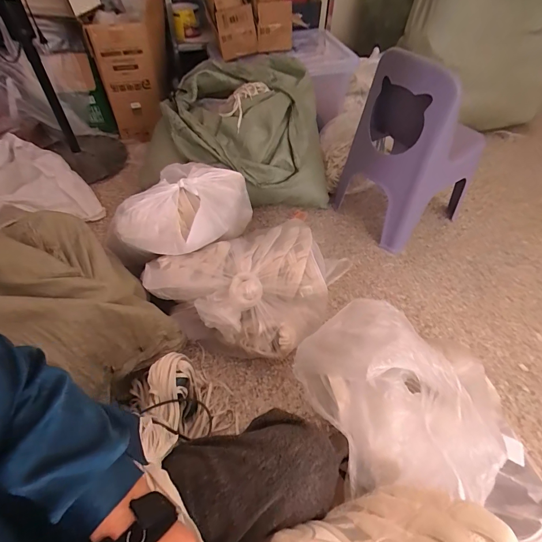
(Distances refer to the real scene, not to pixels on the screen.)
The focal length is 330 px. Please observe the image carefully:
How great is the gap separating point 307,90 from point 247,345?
880mm

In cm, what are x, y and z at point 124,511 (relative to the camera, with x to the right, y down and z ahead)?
(-11.3, 18.6, 25.8)

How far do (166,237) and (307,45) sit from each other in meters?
1.020

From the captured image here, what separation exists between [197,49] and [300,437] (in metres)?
1.460

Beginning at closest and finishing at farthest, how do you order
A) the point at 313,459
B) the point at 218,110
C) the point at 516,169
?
the point at 313,459 → the point at 218,110 → the point at 516,169

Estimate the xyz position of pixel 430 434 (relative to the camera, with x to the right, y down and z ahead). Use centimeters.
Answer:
(25.6, 26.2, 53.6)

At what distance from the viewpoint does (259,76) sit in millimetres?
1088

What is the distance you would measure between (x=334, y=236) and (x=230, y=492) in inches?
38.62

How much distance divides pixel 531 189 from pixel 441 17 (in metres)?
0.815

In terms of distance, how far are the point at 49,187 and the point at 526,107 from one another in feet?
7.110

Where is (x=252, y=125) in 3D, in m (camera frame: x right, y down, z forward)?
(-0.060, -0.468, 1.078)

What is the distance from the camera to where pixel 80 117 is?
5.331 feet

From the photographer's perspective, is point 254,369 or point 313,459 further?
point 254,369

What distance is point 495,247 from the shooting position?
1204 millimetres

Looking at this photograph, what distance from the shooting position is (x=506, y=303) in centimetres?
106.6

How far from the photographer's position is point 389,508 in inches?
15.18

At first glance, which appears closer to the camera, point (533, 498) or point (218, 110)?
point (533, 498)

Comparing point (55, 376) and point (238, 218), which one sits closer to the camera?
point (55, 376)

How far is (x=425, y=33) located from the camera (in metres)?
1.405

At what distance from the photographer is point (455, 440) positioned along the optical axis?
51.2cm

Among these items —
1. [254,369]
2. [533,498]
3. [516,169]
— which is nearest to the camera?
[533,498]

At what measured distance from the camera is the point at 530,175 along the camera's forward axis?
1.484 m

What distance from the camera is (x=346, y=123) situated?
1.268 m
